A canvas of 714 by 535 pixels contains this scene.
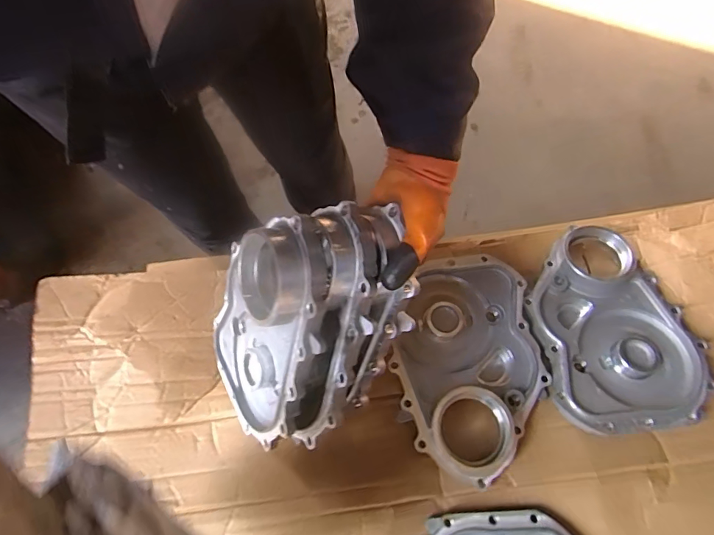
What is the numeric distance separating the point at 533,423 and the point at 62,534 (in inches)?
18.75

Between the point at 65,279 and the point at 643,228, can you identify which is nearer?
the point at 65,279

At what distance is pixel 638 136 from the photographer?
4.059ft

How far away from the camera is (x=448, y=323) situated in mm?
569

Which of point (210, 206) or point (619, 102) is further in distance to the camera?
point (619, 102)

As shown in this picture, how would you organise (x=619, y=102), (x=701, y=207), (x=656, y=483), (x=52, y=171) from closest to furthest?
(x=656, y=483) → (x=701, y=207) → (x=52, y=171) → (x=619, y=102)

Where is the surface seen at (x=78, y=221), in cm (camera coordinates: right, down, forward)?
(-68.3, -11.2, 107.8)

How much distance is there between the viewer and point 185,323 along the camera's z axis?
584 millimetres

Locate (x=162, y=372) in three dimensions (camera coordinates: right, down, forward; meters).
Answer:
(-0.249, 0.135, 0.561)

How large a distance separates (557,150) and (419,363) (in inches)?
38.06

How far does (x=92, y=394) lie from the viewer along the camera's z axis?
0.55 metres

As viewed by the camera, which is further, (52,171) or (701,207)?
(52,171)

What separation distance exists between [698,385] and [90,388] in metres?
0.73

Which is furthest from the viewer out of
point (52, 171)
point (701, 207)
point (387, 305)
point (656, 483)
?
point (52, 171)

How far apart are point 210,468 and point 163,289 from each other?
0.783ft

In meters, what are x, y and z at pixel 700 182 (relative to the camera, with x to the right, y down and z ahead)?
(0.939, -0.233, 1.208)

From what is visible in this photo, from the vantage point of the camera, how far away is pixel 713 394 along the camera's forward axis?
50.4 centimetres

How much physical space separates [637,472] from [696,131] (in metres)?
1.21

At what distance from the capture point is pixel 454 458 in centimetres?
48.5

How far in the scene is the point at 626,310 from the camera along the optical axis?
0.57 m

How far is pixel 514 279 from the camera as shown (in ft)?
1.92

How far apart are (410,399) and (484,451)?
0.335 ft

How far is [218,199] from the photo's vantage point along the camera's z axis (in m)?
0.57
